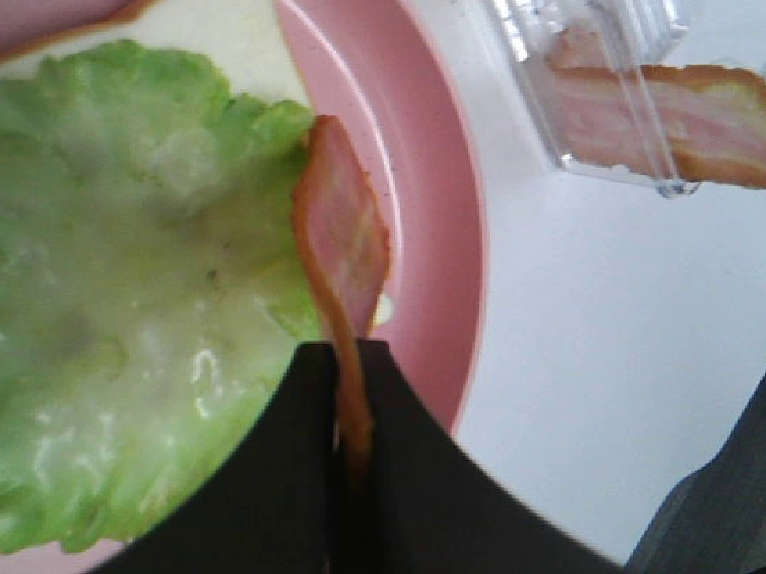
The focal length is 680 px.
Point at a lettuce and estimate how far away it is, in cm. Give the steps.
Pixel: (104, 307)
Edge pixels: (106, 43), (106, 537)
Apparent span = 537 - 43 = 494 px
Actual span: about 11.0 cm
Distance from the camera = focal length * actual span / apparent span = 680 * 11.0 / 494 = 15.1 cm
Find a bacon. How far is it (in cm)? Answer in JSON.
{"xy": [720, 117], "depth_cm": 20.9}
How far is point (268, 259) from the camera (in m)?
0.166
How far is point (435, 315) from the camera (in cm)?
22.0
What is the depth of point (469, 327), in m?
0.215
